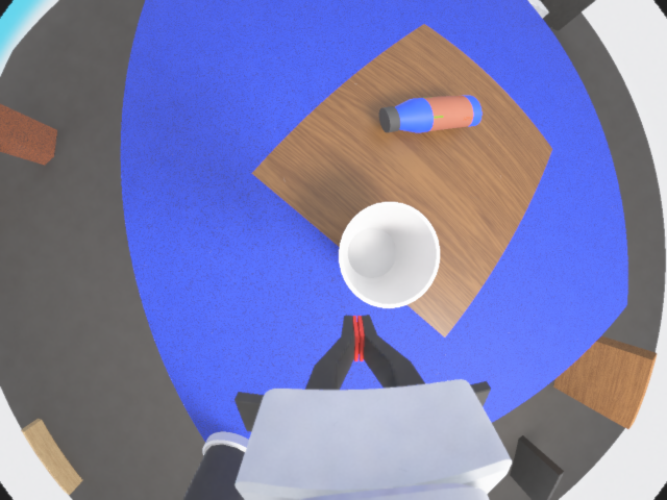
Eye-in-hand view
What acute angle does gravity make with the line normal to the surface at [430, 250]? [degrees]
about 79°
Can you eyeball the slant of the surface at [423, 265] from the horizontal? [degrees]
about 80°
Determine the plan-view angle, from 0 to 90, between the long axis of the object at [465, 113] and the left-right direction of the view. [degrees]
about 17°
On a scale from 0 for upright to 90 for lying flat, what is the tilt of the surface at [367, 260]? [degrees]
about 90°
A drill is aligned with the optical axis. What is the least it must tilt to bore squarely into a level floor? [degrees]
about 4°
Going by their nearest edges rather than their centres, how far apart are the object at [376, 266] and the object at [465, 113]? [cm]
about 10.1 cm
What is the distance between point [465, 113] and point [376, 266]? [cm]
about 21.5 cm
